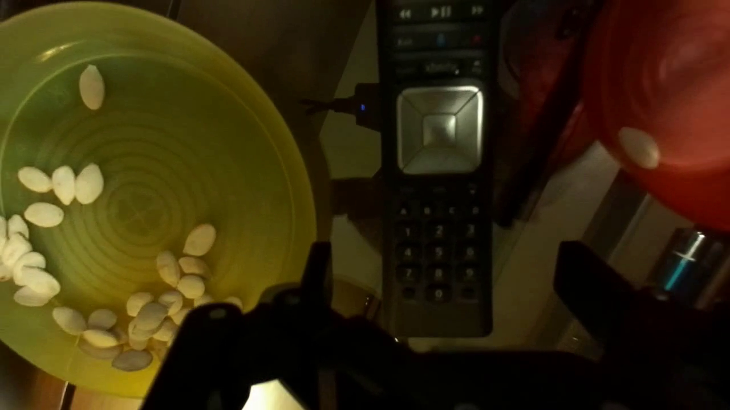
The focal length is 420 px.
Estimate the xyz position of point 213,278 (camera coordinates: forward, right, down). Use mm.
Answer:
(209, -77, 35)

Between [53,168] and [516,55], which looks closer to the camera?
[53,168]

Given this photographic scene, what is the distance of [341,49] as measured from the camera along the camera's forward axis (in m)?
0.27

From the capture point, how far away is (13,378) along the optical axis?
0.833 feet

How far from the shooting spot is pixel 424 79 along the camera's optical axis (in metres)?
0.16

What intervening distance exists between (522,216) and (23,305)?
29.2cm

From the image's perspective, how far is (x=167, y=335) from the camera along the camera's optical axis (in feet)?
0.70

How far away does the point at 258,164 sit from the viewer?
0.634ft

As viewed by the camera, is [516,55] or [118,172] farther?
[516,55]

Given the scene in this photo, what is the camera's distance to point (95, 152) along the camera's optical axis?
0.20 m

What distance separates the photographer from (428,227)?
180mm

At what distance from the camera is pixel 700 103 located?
0.16 meters

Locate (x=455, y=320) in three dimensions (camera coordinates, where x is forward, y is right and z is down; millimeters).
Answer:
(191, 40, 52)

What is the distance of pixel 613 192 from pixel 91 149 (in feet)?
0.98

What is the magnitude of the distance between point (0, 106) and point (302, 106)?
0.503 ft

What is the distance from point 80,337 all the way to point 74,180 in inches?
3.29

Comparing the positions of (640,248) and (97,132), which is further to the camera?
(640,248)

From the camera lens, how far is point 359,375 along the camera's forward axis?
8.3cm

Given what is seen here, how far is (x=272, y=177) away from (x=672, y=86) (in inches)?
6.69

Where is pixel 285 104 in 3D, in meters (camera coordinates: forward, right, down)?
(0.281, -0.055, -0.069)

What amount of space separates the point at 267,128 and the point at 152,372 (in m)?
0.14
